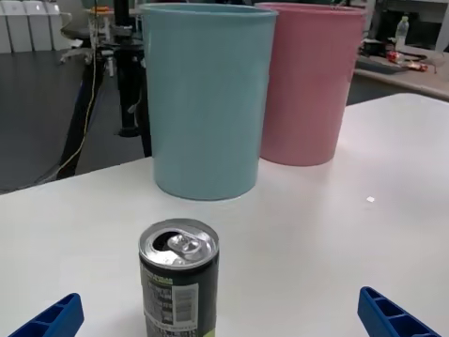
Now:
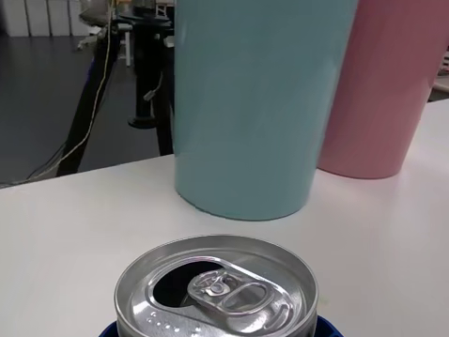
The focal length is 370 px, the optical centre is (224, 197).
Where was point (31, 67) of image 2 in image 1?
[16, 83]
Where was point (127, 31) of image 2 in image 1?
[109, 56]
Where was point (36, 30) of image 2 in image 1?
[18, 46]
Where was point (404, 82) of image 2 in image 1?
[322, 91]
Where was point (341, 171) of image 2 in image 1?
[284, 161]
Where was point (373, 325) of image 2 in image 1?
[289, 260]
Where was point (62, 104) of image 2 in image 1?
[50, 118]
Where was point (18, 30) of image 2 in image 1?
[1, 47]
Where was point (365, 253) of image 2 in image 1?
[293, 218]
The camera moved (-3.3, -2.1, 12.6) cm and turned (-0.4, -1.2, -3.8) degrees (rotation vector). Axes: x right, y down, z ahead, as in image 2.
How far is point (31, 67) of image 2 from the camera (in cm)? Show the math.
In image 1: (16, 83)
Lens distortion: small
With the camera's turn undone = (16, 83) rotated by (0.4, 1.2, 3.8) degrees = (34, 68)
Disparity in x = 34 − 31 = 3 px, too small to triangulate
Depth by eye ≈ 412.8 cm
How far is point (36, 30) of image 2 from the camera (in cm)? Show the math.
In image 1: (18, 46)
Lens distortion: small
With the camera's turn undone = (18, 46) rotated by (0.4, 1.2, 3.8) degrees = (38, 32)
Disparity in x = 38 − 36 = 2 px, too small to triangulate
Depth by eye ≈ 543.2 cm
